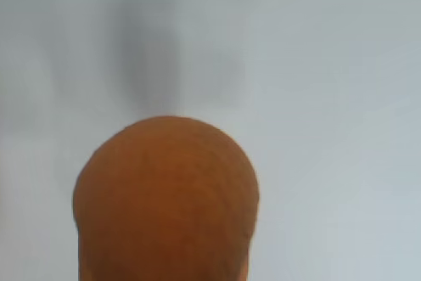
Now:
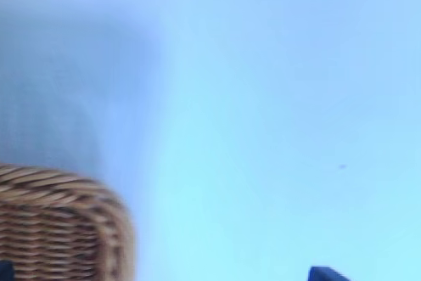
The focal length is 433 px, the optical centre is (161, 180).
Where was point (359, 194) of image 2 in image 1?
[268, 33]
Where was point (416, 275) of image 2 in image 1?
[366, 139]
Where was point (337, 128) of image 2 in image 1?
out of view
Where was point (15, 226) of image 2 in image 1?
out of view
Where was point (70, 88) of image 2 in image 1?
out of view
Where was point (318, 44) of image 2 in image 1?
out of view
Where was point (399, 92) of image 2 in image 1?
out of view
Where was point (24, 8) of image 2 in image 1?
out of view
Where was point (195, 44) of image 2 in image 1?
out of view
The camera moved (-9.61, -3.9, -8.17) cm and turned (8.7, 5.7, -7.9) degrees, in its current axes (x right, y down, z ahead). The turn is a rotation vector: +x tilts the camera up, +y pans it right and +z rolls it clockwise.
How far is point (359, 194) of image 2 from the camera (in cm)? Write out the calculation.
Same point in image 1: (268, 33)
Lens distortion: small
Without the rotation = (268, 33) rotated by (-8.7, -5.7, 7.9) degrees = (234, 117)
Disparity in x = 234 - 359 = -125 px
Pixels from centre = 234 - 161 = 73 px
Depth = (focal length · move right - pixels from centre · move ahead) / disparity = (433 · (-9.61) - 73 · (-8.17)) / (-125) = (-4161.13 - (-596.41)) / (-125) = -3564.72 / (-125) = 28.5 cm
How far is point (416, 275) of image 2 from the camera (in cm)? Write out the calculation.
Same point in image 1: (366, 139)
Lens distortion: small
Without the rotation = (366, 139) rotated by (-8.7, -5.7, 7.9) degrees = (315, 230)
Disparity in x = 315 - 416 = -101 px
Pixels from centre = 315 - 161 = 154 px
Depth = (focal length · move right - pixels from centre · move ahead) / disparity = (433 · (-9.61) - 154 · (-8.17)) / (-101) = (-4161.13 - (-1258.18)) / (-101) = -2902.95 / (-101) = 28.7 cm
